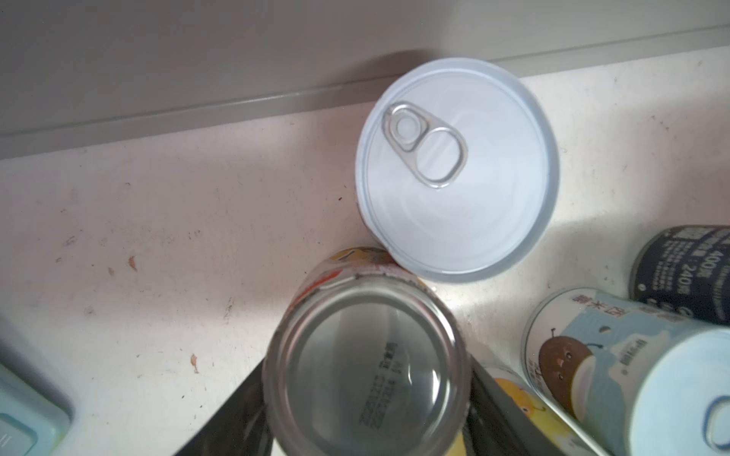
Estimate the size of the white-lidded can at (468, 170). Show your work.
Actual size ~ 7.5 cm
Edges: (355, 170), (559, 170)
Size in pixels = 559 - 355 = 204 px
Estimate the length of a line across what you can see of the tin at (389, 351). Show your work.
Actual size ~ 6.1 cm
Edges: (267, 351), (466, 351)
Size in pixels = 466 - 267 = 199 px
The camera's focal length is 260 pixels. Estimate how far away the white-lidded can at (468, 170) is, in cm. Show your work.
Depth = focal length * actual size / size in pixels = 260 * 7.5 / 204 = 9.6 cm
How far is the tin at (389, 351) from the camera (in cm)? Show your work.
Depth = focal length * actual size / size in pixels = 260 * 6.1 / 199 = 8.0 cm
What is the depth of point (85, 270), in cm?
14.3
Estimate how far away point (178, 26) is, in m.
0.08
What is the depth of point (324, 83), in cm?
12.5
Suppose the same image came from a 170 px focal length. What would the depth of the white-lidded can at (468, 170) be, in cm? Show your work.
Depth = focal length * actual size / size in pixels = 170 * 7.5 / 204 = 6.2 cm
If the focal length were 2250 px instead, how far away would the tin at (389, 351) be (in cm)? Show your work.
Depth = focal length * actual size / size in pixels = 2250 * 6.1 / 199 = 69.0 cm
